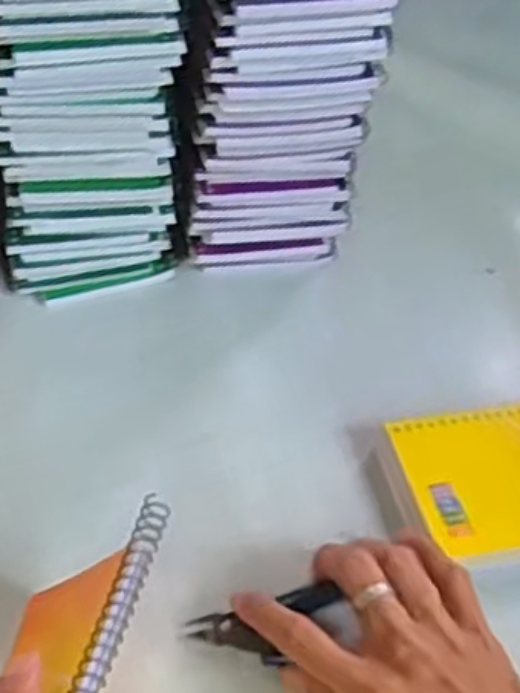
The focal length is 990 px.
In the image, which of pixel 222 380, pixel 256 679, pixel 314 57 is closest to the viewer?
pixel 256 679

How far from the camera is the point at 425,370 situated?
1.885ft

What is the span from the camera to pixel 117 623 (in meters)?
0.38

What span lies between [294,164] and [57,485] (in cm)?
22.0

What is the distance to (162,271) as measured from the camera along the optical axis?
1.948 ft

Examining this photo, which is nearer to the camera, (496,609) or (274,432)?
(496,609)

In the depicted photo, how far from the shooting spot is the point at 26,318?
0.56m

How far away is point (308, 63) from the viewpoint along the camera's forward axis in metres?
0.51

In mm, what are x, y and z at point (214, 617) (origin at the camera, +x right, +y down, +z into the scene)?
(-21, 124, 456)

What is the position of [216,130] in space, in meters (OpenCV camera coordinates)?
(-0.024, -0.115, 0.526)

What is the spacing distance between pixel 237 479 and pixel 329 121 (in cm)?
19.8

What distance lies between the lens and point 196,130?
0.53m

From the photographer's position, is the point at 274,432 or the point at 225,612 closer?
the point at 225,612

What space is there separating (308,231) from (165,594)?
235 mm

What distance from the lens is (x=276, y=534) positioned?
1.627 ft

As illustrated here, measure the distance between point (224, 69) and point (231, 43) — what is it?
1.5 cm

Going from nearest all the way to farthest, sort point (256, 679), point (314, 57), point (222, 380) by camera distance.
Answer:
point (256, 679), point (314, 57), point (222, 380)

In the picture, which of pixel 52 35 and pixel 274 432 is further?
pixel 274 432

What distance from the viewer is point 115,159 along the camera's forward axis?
1.675 feet

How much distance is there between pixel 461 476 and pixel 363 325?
12.1 cm

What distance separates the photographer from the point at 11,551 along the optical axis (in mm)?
471

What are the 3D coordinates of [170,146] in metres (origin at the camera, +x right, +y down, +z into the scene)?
(-0.047, -0.104, 0.510)

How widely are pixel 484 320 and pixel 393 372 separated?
0.08 meters
